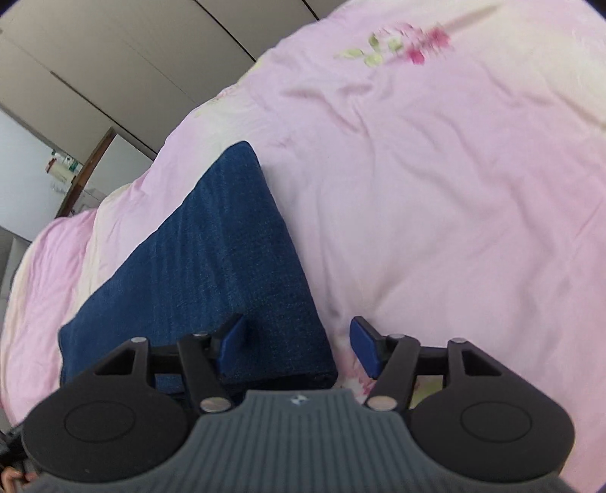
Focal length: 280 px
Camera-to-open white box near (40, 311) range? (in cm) I can't answer that: there isn't an open white box in the photo.
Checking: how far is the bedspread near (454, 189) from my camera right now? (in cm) ~15.0 centimetres
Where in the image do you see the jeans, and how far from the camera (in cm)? (212, 258), 18.7 centimetres
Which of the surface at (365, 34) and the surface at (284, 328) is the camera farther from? the surface at (365, 34)
